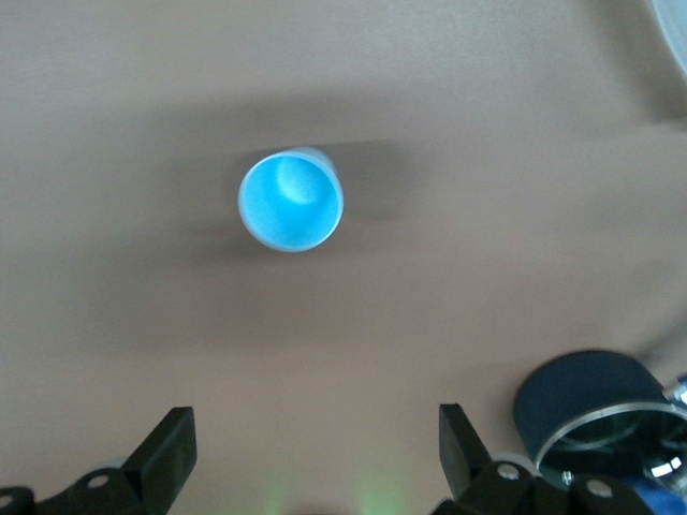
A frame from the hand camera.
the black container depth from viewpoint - 376 mm.
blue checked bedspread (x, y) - Not found.
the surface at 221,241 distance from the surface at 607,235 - 374 mm.
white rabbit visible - No.
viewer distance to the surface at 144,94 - 359 mm.
